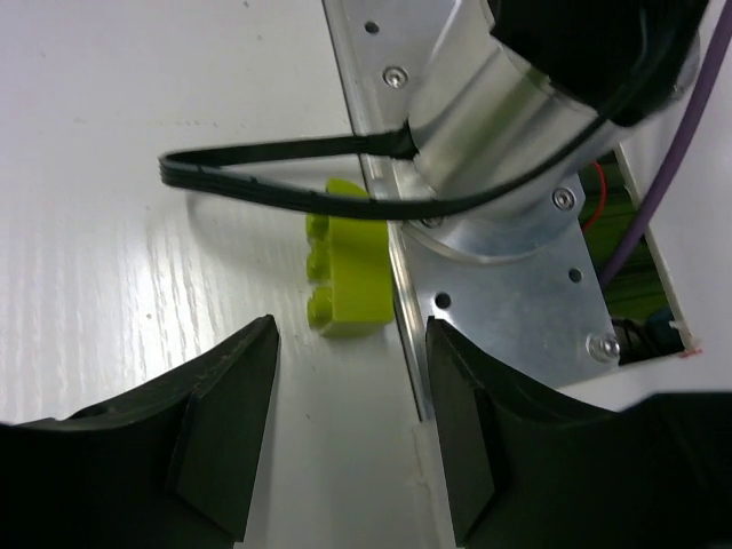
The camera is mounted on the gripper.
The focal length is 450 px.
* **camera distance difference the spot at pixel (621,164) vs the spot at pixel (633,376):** 1.2 inches.
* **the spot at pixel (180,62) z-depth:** 6.9 inches.
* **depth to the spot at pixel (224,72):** 7.1 inches.
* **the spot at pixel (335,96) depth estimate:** 7.4 inches.
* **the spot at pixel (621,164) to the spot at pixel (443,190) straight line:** 4.3 inches.
